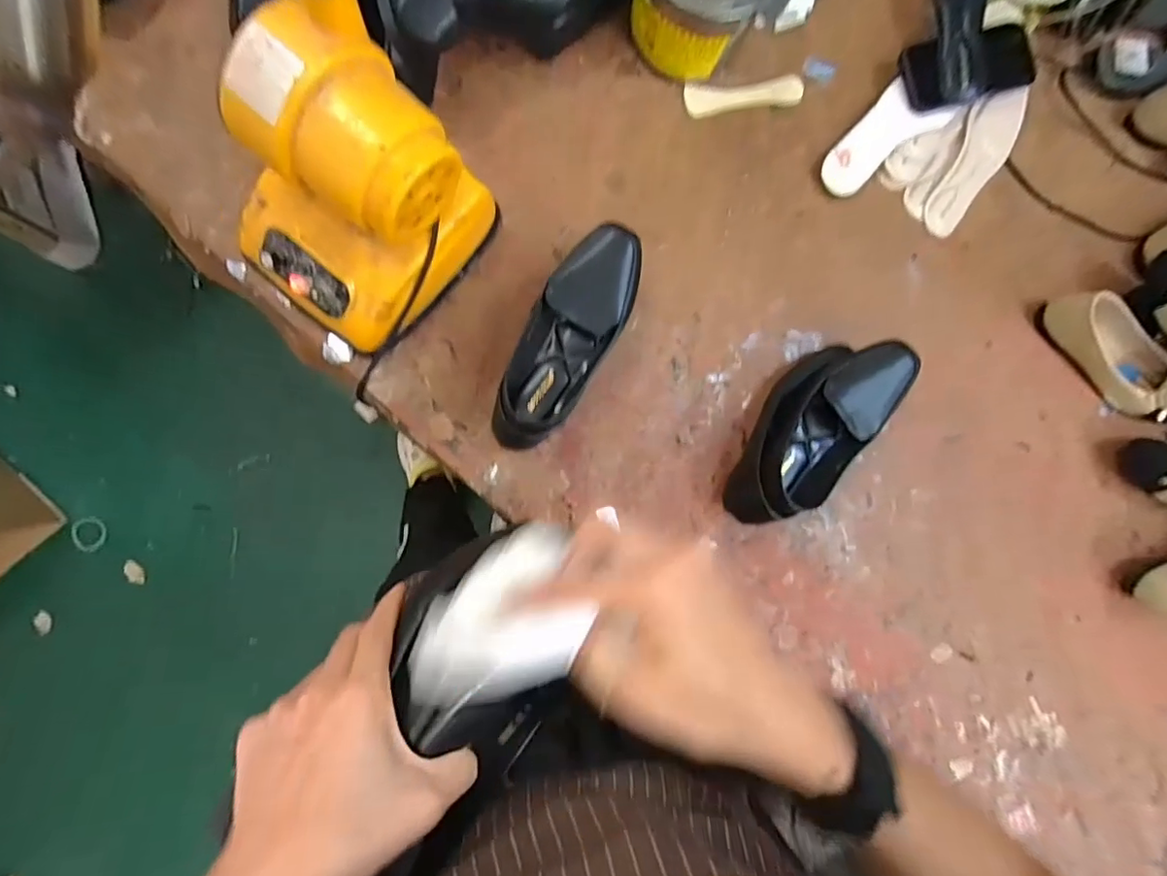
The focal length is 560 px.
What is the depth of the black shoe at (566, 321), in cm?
58.4
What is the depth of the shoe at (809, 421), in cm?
61.0
